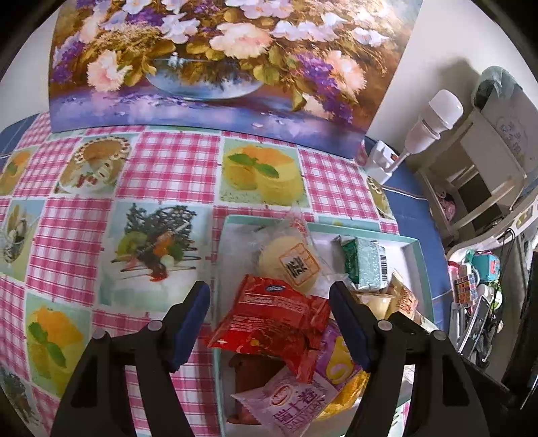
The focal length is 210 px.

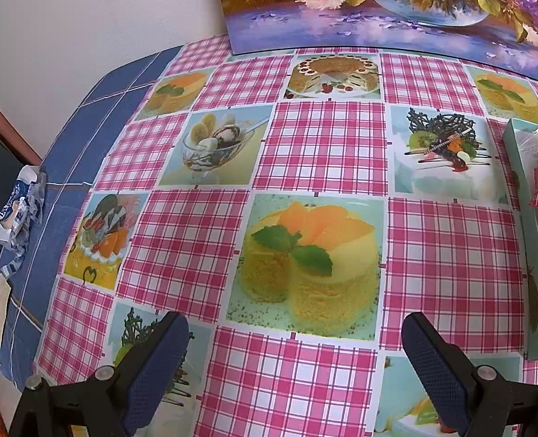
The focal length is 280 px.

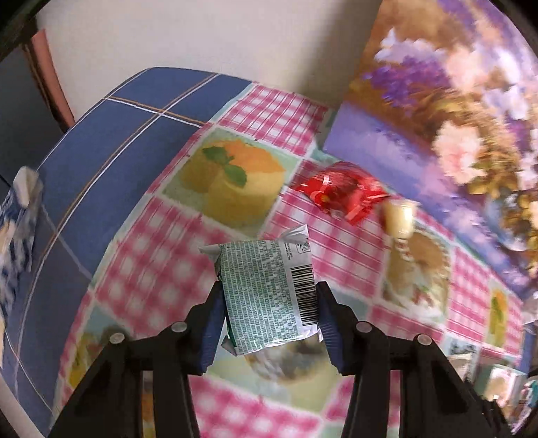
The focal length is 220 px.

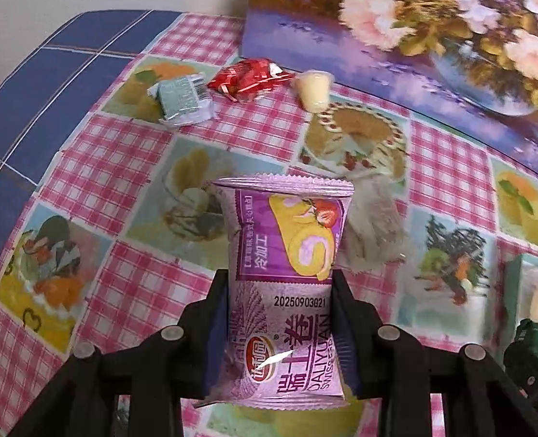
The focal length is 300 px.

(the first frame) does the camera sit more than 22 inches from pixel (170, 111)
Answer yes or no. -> No.
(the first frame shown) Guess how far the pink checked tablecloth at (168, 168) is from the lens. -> 8.9 inches.
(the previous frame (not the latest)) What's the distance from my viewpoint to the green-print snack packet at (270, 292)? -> 4.0 inches.
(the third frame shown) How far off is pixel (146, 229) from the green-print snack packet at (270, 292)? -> 5.9 inches.
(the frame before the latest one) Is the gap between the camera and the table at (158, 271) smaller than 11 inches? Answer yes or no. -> Yes.
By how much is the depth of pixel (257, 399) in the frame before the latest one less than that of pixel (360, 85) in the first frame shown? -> 4.2 inches.
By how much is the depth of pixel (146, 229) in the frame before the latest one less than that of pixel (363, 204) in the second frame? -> 1.5 inches.
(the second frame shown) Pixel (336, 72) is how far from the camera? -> 12.6 inches.
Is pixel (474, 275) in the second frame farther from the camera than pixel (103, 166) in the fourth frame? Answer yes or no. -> No.
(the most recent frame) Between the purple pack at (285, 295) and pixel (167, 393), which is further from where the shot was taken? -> The purple pack at (285, 295).
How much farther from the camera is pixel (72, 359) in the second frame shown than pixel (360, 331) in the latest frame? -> 5.7 inches.
